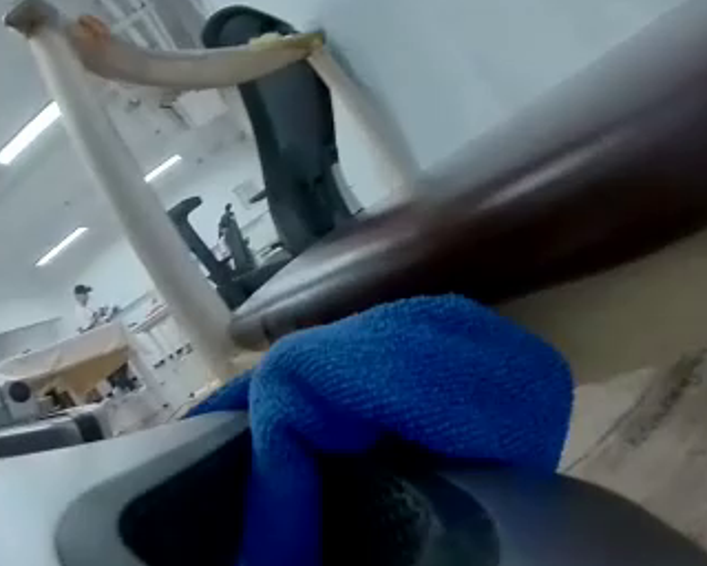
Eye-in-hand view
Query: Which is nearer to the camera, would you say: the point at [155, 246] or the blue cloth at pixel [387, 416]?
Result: blue cloth at pixel [387, 416]
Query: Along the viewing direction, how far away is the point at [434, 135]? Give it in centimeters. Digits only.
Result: 78.0
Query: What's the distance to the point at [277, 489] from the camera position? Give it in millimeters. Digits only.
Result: 82
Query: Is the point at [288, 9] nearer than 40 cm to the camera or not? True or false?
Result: False
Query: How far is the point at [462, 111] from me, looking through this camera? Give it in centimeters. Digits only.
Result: 62.9
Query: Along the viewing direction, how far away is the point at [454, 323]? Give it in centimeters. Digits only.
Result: 8.3
